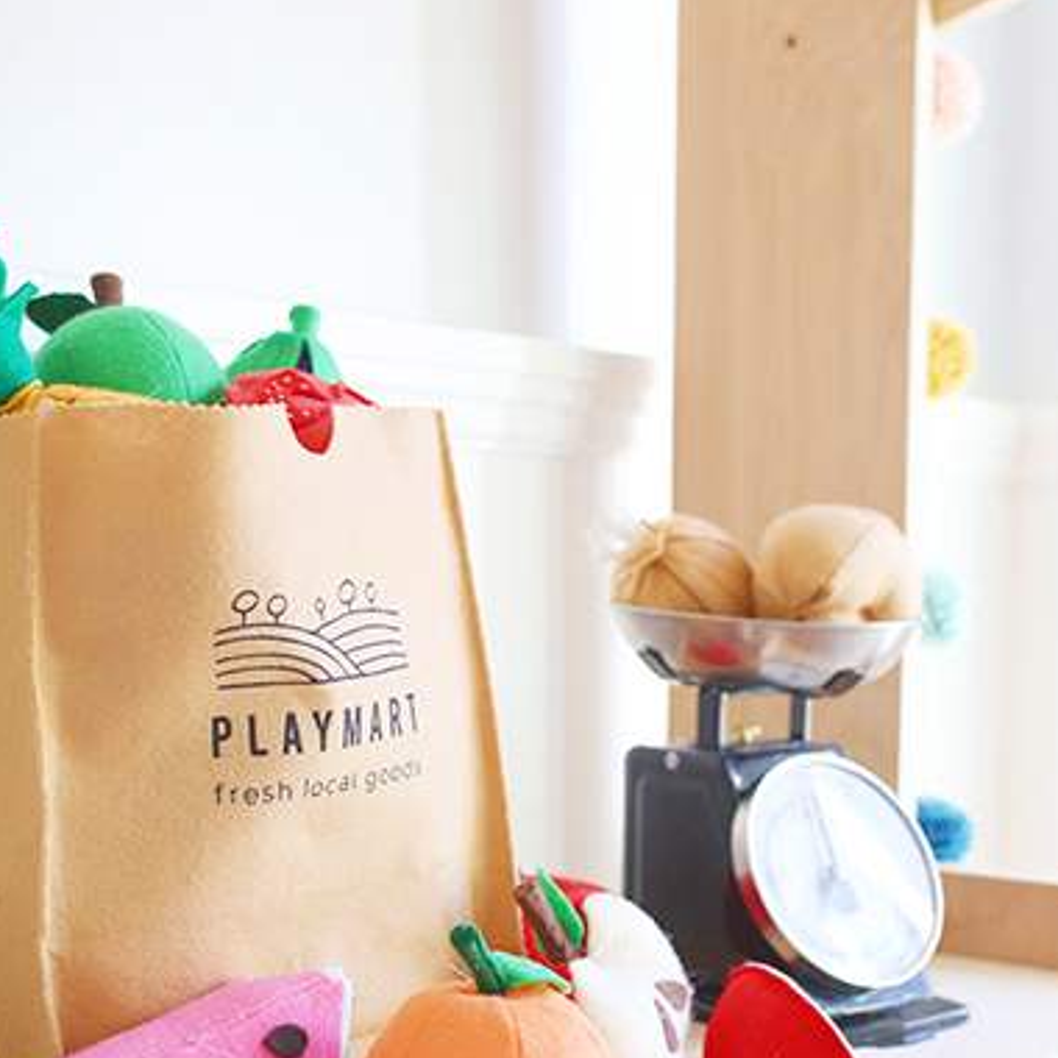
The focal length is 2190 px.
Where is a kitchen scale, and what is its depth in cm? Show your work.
Position in the image: (786, 828)
Endpoints: (691, 616), (875, 1045)
Size in pixels = √((875 − 691)² + (1045 − 616)²) = 467 px
True size ≈ 16.9 cm
Distance from the camera = focal length × true size ÷ size in pixels = 2190 × 16.9 ÷ 467 = 79.3 cm
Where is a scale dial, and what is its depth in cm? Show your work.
Position in the image: (839, 872)
Endpoints: (772, 769), (906, 981)
Size in pixels = √((906 − 772)² + (981 − 769)²) = 251 px
True size ≈ 9.1 cm
Distance from the camera = focal length × true size ÷ size in pixels = 2190 × 9.1 ÷ 251 = 79.4 cm
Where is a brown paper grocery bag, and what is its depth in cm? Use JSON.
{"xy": [179, 728], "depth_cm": 61.1}
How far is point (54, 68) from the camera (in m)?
0.753
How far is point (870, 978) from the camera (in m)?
0.772
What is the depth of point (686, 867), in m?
0.802
